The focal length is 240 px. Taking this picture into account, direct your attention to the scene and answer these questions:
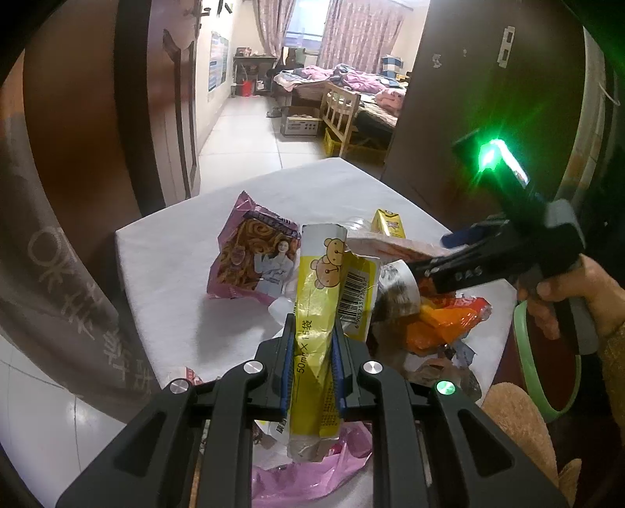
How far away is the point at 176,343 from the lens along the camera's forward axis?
22.1 centimetres

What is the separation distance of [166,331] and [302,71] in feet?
9.14

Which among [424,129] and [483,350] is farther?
[424,129]

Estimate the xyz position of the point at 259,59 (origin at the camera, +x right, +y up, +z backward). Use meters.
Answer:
(-0.828, 3.259, -2.738)

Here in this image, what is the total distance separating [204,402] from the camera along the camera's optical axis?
64 millimetres

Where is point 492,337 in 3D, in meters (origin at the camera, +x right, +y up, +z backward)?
(0.280, -0.113, -0.281)

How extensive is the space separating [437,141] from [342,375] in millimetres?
908

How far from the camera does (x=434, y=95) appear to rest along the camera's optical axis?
644mm

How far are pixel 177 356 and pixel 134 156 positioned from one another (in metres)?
0.40

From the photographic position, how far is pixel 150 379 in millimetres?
276

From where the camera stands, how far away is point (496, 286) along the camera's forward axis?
0.35m

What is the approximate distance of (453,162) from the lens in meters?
0.65

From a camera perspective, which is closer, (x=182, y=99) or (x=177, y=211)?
(x=177, y=211)

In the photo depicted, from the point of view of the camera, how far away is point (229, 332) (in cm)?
24.2

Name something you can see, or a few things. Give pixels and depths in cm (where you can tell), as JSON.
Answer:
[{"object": "brown stool cushion", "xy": [516, 426]}, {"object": "dark wooden door", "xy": [156, 117], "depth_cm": 37.0}, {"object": "green-rimmed bin", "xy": [535, 371]}, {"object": "white table", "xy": [164, 266], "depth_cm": 28.3}, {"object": "purple snack bag", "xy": [254, 250], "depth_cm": 25.3}, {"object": "pink plastic bag", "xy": [309, 477]}]

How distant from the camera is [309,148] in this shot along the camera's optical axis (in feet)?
5.50

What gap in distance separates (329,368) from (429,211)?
87.7 cm

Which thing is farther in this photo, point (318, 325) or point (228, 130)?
point (228, 130)
